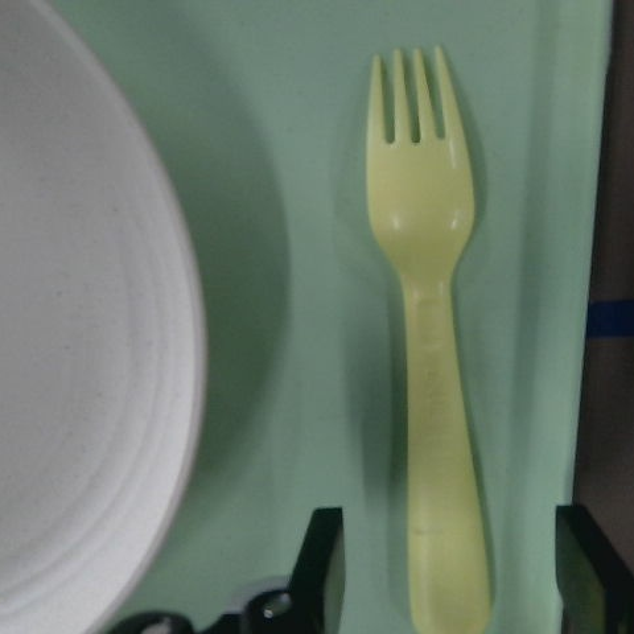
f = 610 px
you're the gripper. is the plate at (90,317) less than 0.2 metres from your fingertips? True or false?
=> True
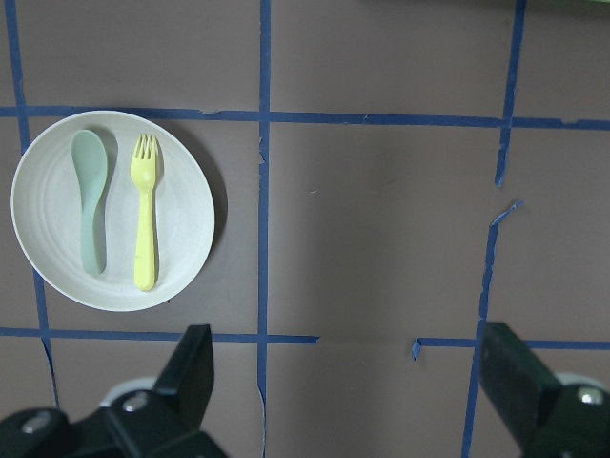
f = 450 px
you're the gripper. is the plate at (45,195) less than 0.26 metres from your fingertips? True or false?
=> False
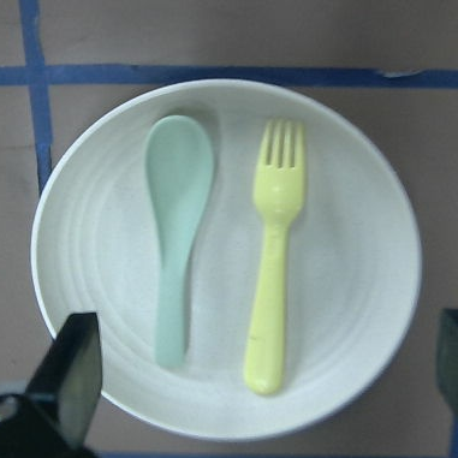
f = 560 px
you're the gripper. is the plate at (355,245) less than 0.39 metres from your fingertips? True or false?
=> True
